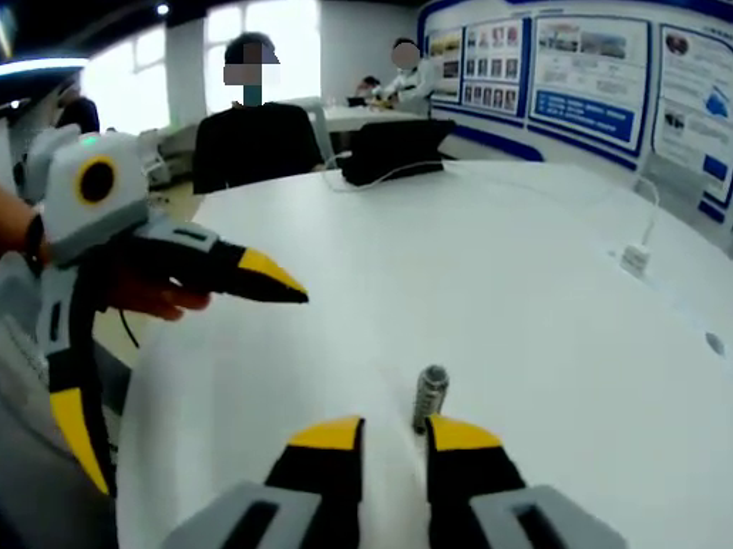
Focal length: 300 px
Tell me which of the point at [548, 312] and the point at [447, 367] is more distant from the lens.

point at [548, 312]

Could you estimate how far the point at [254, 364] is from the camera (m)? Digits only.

0.213

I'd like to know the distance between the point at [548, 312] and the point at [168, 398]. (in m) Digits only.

0.339

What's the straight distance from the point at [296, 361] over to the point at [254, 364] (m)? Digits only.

0.035

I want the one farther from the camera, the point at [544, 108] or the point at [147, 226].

point at [544, 108]

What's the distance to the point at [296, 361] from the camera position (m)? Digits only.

0.216

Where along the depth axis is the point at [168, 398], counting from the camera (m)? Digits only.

0.181

